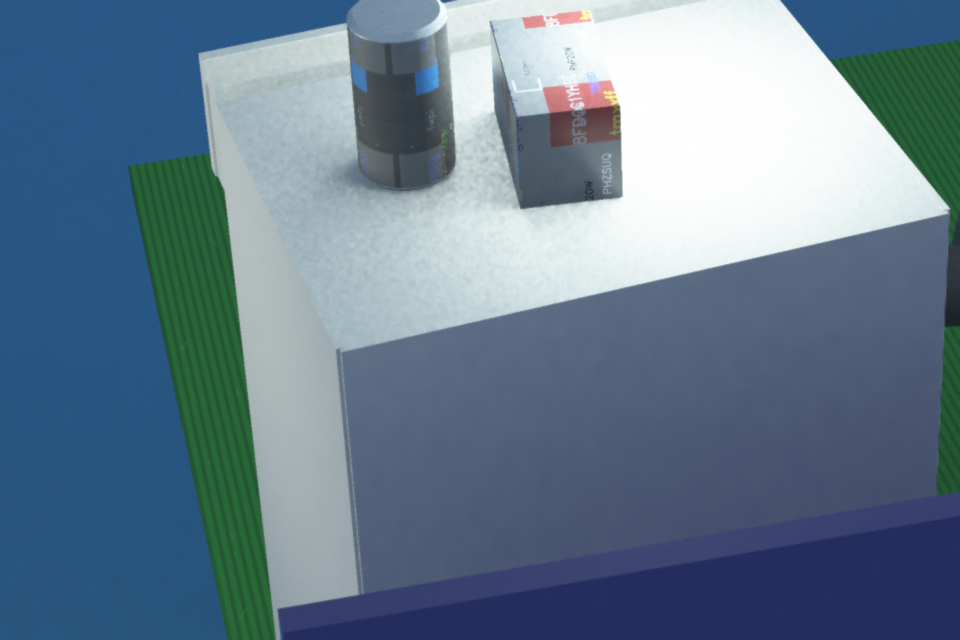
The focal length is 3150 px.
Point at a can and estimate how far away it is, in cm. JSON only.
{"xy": [402, 92], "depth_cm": 205.4}
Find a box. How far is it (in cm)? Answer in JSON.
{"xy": [556, 109], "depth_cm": 204.2}
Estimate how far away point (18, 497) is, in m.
3.789
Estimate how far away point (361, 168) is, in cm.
211.2
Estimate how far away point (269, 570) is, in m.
2.452
